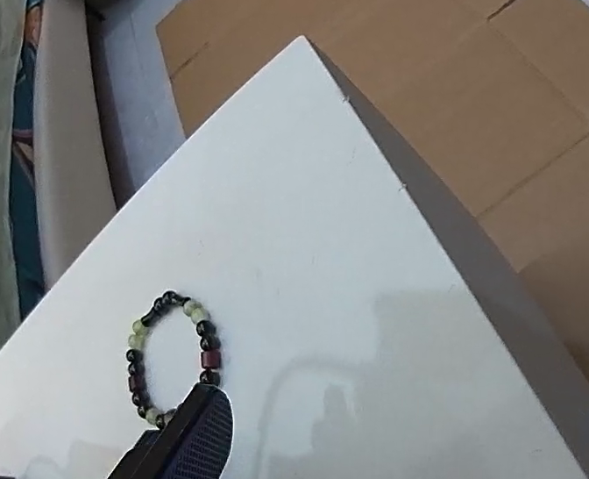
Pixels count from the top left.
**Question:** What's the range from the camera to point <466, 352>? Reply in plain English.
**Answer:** In camera coordinates, point <466, 352> has a depth of 169 millimetres.

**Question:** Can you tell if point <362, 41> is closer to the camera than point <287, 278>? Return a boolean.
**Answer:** false

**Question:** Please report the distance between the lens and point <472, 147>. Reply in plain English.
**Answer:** By my estimate, point <472, 147> is 680 millimetres from the camera.

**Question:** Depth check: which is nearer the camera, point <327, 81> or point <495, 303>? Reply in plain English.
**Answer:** Looking at point <327, 81> and point <495, 303>, the camera sits closer to point <495, 303>.

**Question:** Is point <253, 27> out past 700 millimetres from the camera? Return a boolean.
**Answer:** true

